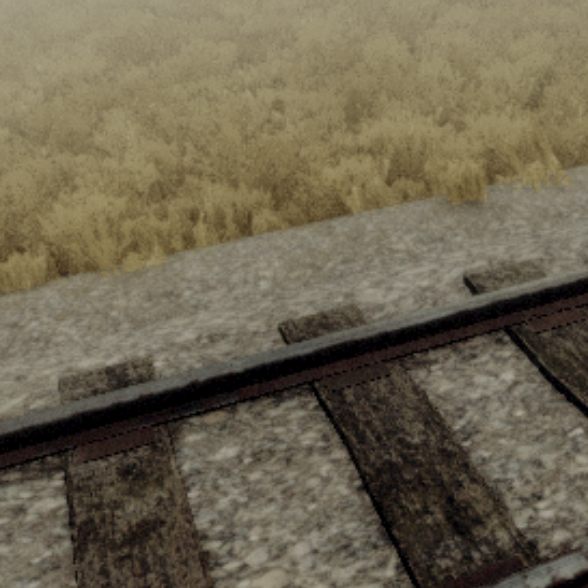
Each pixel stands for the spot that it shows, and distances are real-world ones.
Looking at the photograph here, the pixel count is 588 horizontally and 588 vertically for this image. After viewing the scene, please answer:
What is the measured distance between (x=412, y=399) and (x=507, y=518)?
78 centimetres

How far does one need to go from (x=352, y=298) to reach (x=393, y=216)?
1.42m

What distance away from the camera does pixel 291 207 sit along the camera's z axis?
20.9 feet

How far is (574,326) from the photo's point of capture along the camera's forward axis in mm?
3786

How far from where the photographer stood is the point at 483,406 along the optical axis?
3414 millimetres

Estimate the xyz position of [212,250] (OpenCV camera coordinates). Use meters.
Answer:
(-0.61, -0.33, 5.26)

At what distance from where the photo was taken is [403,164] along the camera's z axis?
6.99m

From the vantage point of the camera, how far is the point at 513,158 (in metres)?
5.96

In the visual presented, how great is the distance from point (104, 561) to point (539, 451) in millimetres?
1953

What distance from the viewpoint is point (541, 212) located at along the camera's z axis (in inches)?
209

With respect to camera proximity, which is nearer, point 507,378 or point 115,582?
point 115,582

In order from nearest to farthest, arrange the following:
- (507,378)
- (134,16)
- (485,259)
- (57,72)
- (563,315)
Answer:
(507,378), (563,315), (485,259), (57,72), (134,16)

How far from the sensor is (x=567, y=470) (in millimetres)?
3043

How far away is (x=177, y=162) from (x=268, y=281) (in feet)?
9.43

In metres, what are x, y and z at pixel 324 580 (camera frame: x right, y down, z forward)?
(0.13, 1.12, 2.70)

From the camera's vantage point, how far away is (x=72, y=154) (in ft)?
23.7

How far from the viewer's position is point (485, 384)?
11.6 feet

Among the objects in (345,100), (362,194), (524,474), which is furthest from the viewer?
(345,100)

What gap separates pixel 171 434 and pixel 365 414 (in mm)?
957

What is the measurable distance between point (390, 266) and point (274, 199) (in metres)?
2.20

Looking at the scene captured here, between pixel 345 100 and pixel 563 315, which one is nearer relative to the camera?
pixel 563 315

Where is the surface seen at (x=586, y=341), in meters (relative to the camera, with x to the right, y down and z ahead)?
(1.60, 0.25, 3.67)
